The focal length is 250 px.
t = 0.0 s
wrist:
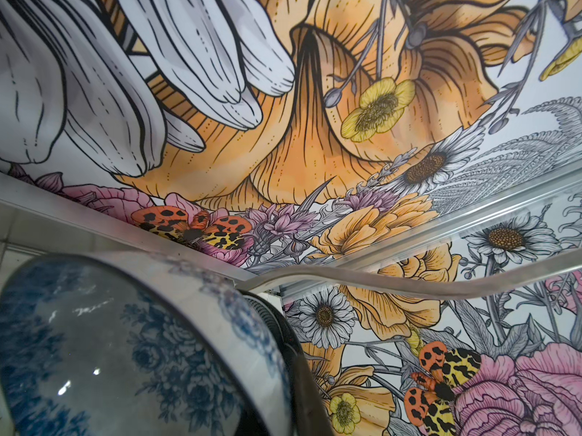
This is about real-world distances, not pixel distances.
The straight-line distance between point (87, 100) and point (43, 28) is 3.6 cm.
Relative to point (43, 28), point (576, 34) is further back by 10.2 cm.
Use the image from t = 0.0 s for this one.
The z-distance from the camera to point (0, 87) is 13.4 cm.
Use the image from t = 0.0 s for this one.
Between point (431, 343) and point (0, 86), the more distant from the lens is point (431, 343).
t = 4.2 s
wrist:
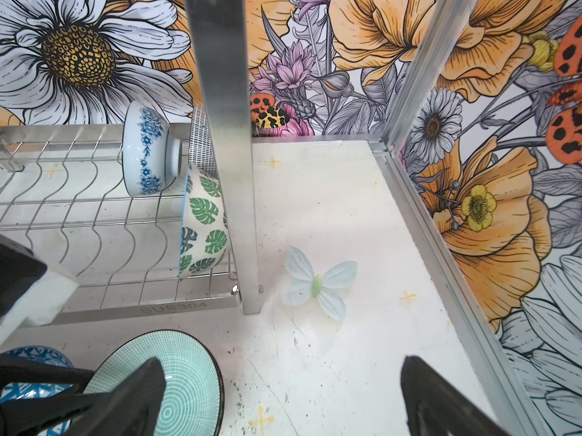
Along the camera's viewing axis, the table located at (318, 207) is 41.0 cm out.
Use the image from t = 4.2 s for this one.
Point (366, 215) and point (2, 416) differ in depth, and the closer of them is point (2, 416).
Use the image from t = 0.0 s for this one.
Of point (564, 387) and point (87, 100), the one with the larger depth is point (564, 387).
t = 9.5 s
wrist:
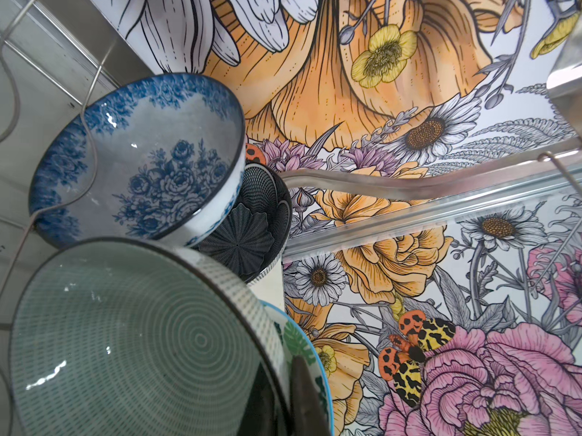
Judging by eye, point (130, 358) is 10.6 cm from the camera.
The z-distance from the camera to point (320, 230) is 58.4 cm.
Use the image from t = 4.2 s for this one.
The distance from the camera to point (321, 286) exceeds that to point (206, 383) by 12.3 cm.
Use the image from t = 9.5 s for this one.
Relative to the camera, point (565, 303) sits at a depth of 40.9 cm.
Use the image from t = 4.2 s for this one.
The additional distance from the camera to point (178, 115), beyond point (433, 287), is 13.3 cm.
